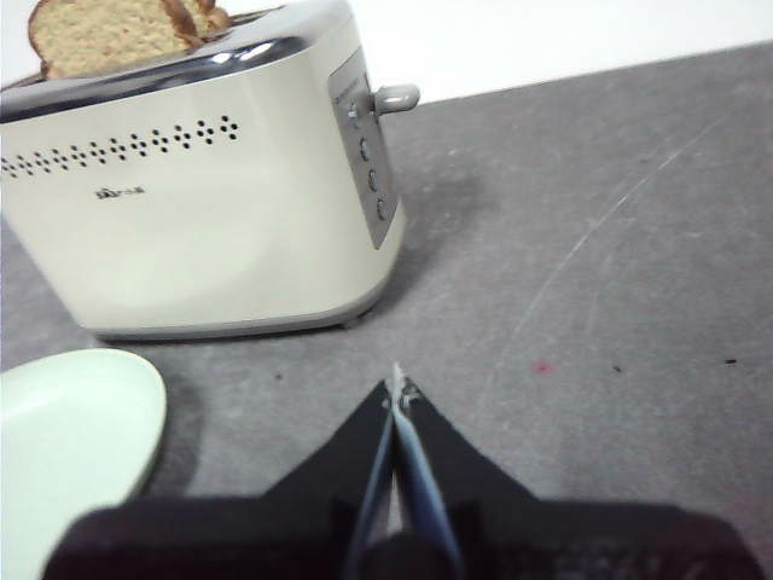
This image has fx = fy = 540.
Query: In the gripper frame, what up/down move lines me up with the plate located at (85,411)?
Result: down: 123 mm
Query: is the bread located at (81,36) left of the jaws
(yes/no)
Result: yes
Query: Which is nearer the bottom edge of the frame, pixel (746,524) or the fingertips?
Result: pixel (746,524)
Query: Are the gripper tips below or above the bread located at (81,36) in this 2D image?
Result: below
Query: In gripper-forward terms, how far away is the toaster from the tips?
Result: around 191 mm
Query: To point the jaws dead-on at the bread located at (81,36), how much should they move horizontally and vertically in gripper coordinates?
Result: left: 203 mm; up: 97 mm
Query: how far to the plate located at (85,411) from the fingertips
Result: around 290 mm
